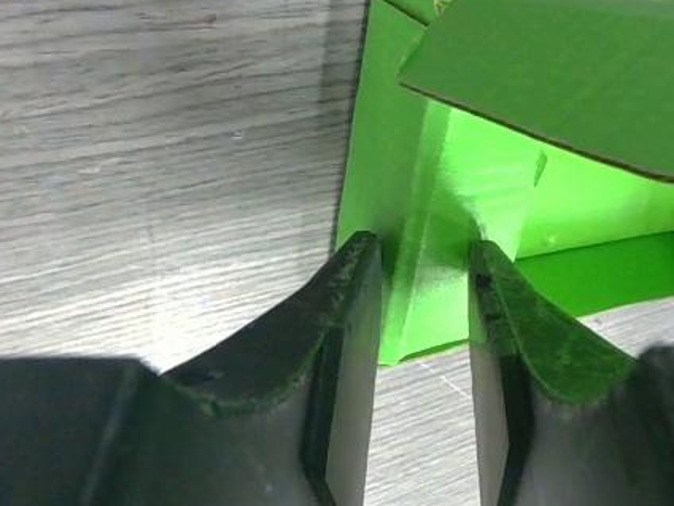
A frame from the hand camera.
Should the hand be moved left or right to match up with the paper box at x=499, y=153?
Right.

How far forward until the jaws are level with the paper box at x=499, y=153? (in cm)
~0.9 centimeters.

